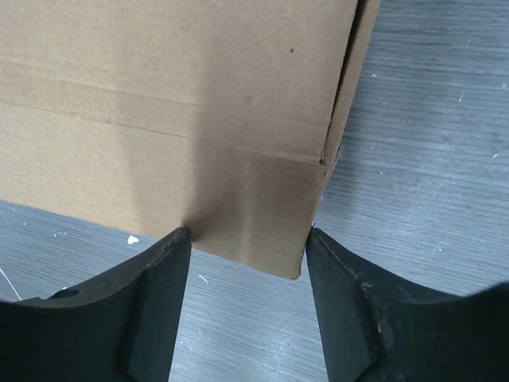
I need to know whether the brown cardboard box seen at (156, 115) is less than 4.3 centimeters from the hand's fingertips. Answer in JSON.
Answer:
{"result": false}
